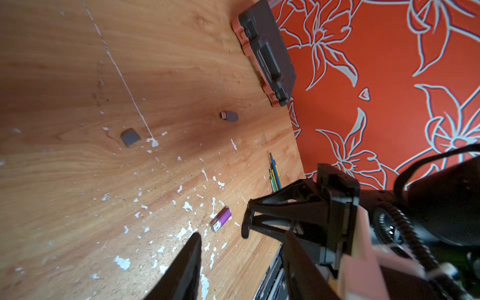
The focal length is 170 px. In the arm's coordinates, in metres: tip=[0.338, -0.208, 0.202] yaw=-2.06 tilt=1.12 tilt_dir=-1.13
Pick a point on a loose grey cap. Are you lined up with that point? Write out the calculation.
Loose grey cap: pixel (130, 137)
Where the gripper would land if it went straight down: (127, 223)
Offset right in the image ≈ -0.018 m
Offset up in the image ≈ 0.099 m
Image right, in the arm's axes = (cos(yaw), sin(yaw)) = (cos(-2.06), sin(-2.06)) = (-0.470, -0.883)
Image up, in the arm's axes = (-sin(yaw), cos(yaw)) = (0.883, -0.470)
Move = offset right * image right + offset up * image up = -0.018 * (-0.470, -0.883) + 0.099 * (0.883, -0.470) = (0.096, -0.031) m
Target = tip + move = (0.338, -0.208) + (0.096, -0.031) = (0.434, -0.239) m
Distance to move = sqrt(0.096^2 + (-0.031)^2) = 0.101 m
Lined up (within 0.02 m)? 0.101 >= 0.02, so no
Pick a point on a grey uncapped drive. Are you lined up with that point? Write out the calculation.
Grey uncapped drive: pixel (230, 115)
Where the gripper would land if it went straight down: (127, 223)
Offset right in the image ≈ 0.161 m
Offset up in the image ≈ 0.200 m
Image right, in the arm's axes = (cos(yaw), sin(yaw)) = (cos(-2.06), sin(-2.06)) = (-0.470, -0.883)
Image up, in the arm's axes = (-sin(yaw), cos(yaw)) = (0.883, -0.470)
Move = offset right * image right + offset up * image up = 0.161 * (-0.470, -0.883) + 0.200 * (0.883, -0.470) = (0.101, -0.236) m
Target = tip + move = (0.338, -0.208) + (0.101, -0.236) = (0.439, -0.444) m
Distance to move = sqrt(0.101^2 + (-0.236)^2) = 0.257 m
Lined up (within 0.02 m)? 0.257 >= 0.02, so no
